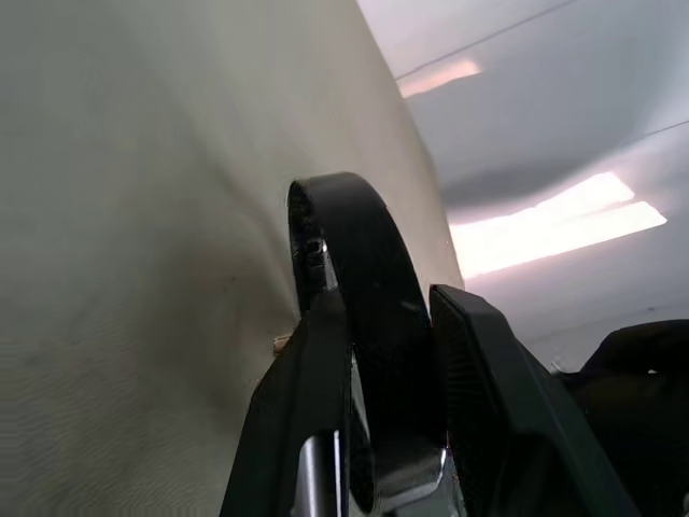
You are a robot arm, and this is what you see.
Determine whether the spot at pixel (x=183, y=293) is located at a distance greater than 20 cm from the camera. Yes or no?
No.
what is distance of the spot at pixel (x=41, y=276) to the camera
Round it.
8 cm.
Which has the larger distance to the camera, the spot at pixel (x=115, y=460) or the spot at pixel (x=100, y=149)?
The spot at pixel (x=100, y=149).
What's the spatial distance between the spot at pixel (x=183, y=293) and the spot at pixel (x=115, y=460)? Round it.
4 cm.
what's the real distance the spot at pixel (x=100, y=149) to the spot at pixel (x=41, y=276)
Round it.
4 cm.
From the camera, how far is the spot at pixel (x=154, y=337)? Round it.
9 cm.
